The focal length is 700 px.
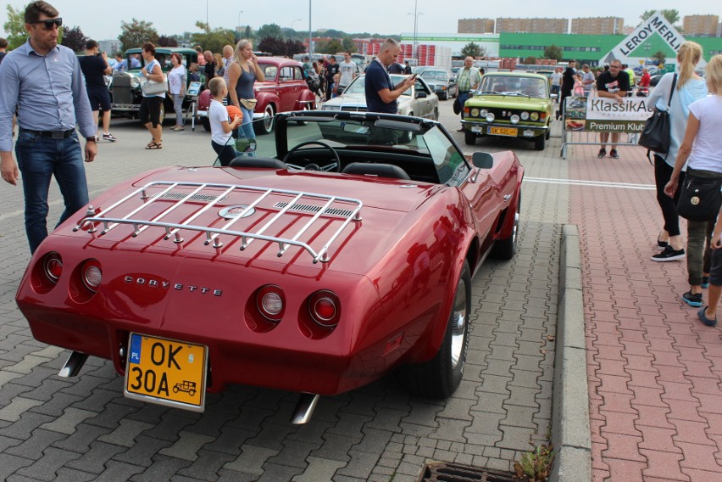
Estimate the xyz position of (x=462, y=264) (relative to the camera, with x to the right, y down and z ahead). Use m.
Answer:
(0.52, 0.12, 3.55)

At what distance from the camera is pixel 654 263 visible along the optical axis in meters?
6.31

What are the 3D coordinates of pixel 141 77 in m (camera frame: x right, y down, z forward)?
(-5.58, -4.14, 17.69)

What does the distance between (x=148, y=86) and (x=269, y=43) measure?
52.4 metres

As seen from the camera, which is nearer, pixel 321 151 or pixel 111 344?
pixel 111 344

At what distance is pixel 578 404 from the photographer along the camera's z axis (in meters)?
3.40

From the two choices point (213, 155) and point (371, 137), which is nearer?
point (371, 137)

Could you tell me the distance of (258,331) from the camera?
271 centimetres

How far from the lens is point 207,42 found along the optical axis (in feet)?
187

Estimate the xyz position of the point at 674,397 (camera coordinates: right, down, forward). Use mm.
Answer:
(1657, 825, 3680)

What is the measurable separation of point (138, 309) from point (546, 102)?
507 inches

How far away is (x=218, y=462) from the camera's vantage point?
3.06 m

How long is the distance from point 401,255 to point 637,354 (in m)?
2.05

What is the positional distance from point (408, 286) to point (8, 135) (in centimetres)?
342

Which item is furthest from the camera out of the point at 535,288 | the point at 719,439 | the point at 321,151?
the point at 535,288

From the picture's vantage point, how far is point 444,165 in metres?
4.48

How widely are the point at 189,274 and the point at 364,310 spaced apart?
0.73 metres

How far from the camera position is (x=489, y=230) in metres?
4.86

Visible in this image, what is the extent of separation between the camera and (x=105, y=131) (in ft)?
47.0

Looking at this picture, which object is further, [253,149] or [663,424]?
[253,149]

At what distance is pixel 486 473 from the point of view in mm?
3066

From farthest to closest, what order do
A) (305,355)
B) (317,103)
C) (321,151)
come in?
(317,103), (321,151), (305,355)

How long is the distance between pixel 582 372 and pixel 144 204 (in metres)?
2.45
